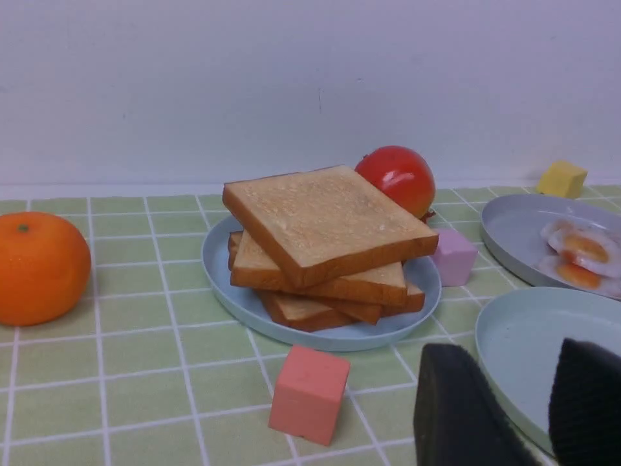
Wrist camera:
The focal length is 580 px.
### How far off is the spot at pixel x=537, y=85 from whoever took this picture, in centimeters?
65.8 centimeters.

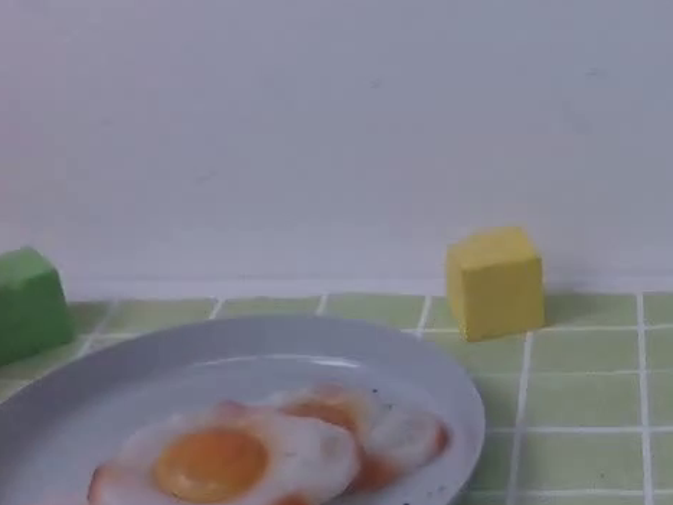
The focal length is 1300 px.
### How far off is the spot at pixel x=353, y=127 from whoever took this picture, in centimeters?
59.3 centimeters.

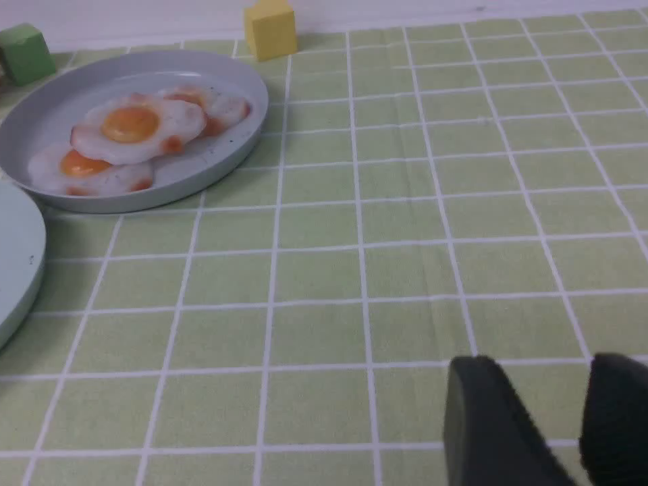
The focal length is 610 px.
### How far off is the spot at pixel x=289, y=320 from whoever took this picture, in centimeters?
30.3 centimeters.

